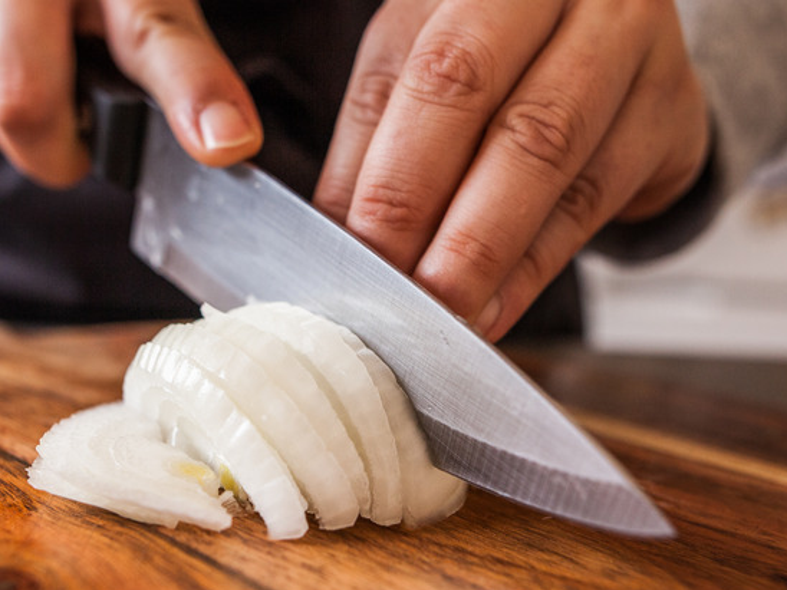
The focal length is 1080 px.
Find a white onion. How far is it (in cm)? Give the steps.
Location: (253, 432)
Edges: (55, 428), (421, 437)
Span in the image = √((421 - 55)² + (437 - 428)²) = 366 px
Actual span ≈ 7.5 cm
Distance = focal length × actual span / span in the image = 1080 × 7.5 / 366 = 22.1 cm
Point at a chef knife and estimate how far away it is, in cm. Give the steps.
Location: (364, 297)
Edges: (79, 82), (674, 534)
Span in the image = √((674 - 79)² + (534 - 82)²) = 747 px
Actual span ≈ 16.7 cm
Distance = focal length × actual span / span in the image = 1080 × 16.7 / 747 = 24.1 cm
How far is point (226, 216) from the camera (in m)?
0.28
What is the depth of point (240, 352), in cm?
22.2
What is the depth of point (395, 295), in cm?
23.4
